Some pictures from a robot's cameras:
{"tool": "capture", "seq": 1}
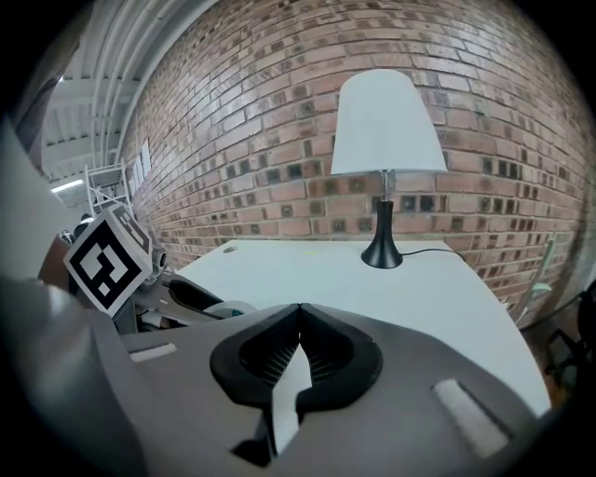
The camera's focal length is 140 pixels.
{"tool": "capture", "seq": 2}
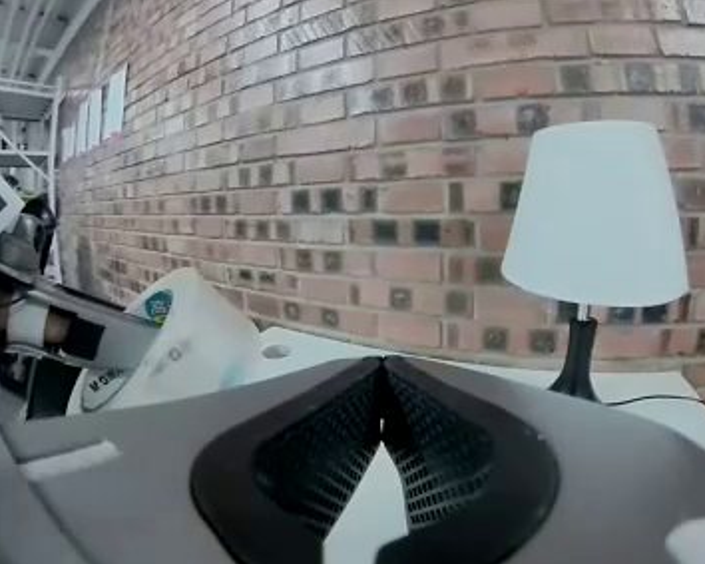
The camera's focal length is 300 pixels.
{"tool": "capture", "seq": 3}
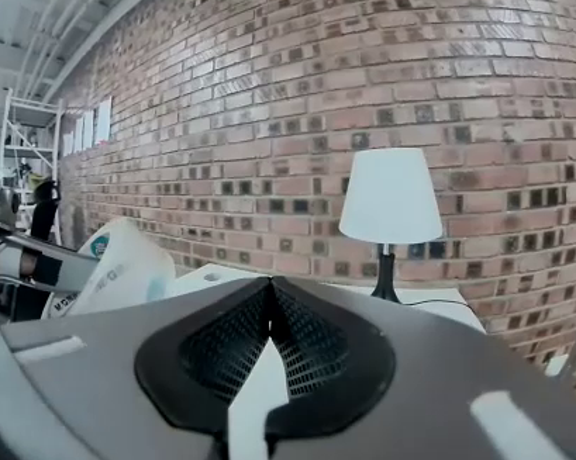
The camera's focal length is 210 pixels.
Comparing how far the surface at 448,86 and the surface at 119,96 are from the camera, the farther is the surface at 119,96.
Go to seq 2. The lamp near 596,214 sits 21.2 cm from the camera.
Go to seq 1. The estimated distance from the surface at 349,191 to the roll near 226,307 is 38.2 cm.
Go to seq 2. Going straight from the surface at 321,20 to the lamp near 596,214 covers 60.9 cm.
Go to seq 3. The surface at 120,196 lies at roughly 96.7 cm from the camera.
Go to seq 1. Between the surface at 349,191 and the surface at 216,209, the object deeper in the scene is the surface at 216,209.
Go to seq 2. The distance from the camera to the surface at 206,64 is 65.0 cm.
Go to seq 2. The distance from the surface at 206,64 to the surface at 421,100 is 64.2 cm.
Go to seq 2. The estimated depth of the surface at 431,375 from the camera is 9.9 cm.
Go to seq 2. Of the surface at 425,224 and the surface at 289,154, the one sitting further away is the surface at 289,154.
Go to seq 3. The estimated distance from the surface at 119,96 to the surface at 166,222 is 88.5 cm.
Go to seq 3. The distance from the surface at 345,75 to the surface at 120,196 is 123.0 cm.
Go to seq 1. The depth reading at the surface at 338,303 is 21.2 cm.
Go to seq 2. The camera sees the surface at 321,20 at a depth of 46.5 cm.
